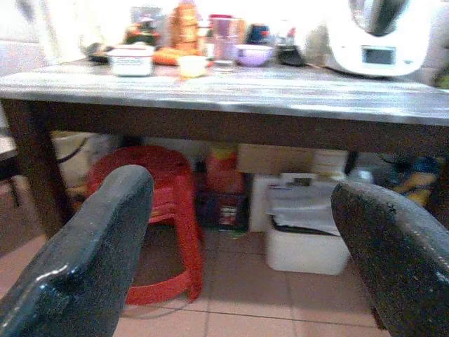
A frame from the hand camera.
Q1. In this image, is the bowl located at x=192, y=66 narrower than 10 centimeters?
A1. Yes

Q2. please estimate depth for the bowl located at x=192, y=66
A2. 747 millimeters

